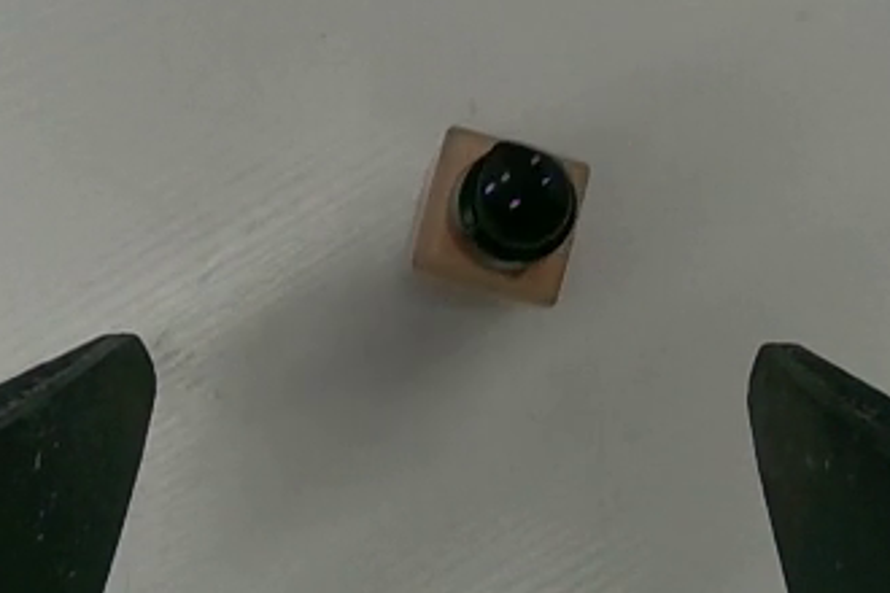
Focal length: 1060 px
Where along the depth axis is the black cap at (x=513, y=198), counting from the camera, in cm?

Approximately 18.4cm.

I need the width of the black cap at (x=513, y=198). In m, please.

Around 0.022m across.

